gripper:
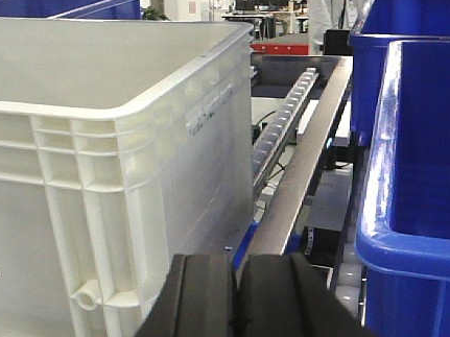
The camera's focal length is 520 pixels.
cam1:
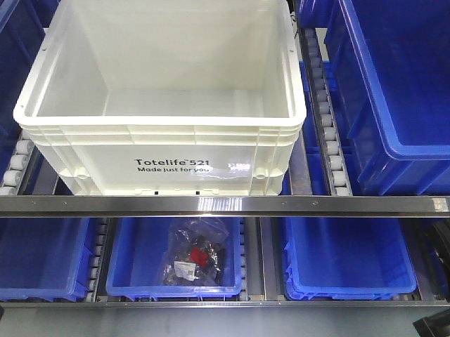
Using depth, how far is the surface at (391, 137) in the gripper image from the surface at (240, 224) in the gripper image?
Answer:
255 mm
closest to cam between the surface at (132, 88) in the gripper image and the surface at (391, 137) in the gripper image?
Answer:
The surface at (391, 137) in the gripper image
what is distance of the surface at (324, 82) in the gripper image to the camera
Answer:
1329 mm
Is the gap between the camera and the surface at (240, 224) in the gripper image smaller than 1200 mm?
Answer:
Yes
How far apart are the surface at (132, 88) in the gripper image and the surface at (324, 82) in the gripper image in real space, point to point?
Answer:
822 mm
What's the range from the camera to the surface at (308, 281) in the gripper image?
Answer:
101 mm
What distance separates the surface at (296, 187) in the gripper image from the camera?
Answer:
638 mm
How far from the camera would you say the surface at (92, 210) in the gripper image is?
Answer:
337 mm
